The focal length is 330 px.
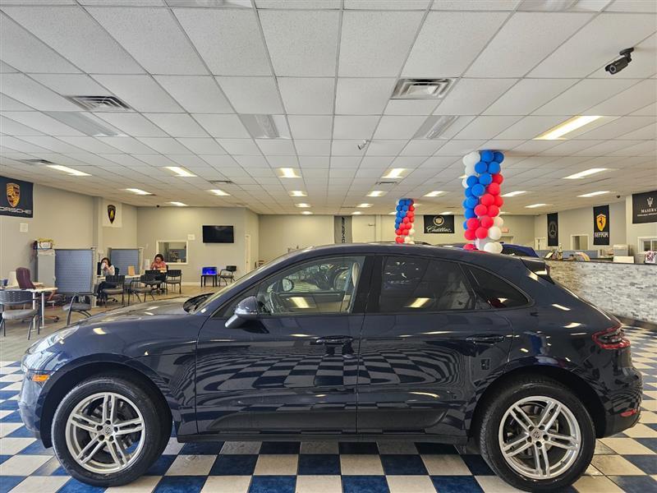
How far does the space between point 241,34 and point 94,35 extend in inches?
47.6

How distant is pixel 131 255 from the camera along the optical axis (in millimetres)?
10914

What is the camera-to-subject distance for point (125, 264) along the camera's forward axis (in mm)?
10891

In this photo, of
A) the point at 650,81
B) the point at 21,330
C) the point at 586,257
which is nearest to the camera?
the point at 650,81

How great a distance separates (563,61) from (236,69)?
3.07 meters

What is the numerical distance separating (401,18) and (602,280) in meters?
6.91

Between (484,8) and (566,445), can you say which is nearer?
(566,445)

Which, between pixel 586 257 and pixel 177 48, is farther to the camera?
pixel 586 257

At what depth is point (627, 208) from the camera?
12.2 m

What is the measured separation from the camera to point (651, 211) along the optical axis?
11.1 metres

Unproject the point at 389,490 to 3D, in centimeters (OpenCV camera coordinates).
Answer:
(33, 129, 175)

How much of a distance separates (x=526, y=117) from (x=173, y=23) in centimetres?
422

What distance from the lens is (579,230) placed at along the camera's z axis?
1548 centimetres

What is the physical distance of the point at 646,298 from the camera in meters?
5.72

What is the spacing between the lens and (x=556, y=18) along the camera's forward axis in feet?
8.09

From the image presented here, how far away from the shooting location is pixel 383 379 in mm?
1756

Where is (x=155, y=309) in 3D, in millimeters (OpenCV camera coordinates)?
(-1123, 408, 2145)

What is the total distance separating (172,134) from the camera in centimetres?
504

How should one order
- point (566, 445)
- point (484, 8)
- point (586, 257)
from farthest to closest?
point (586, 257) → point (484, 8) → point (566, 445)

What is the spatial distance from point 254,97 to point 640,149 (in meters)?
6.78

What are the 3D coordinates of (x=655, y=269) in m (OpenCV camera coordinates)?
(5.48, 0.38, 5.53)

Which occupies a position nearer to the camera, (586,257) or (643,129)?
(643,129)

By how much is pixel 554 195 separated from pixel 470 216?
7.17 meters
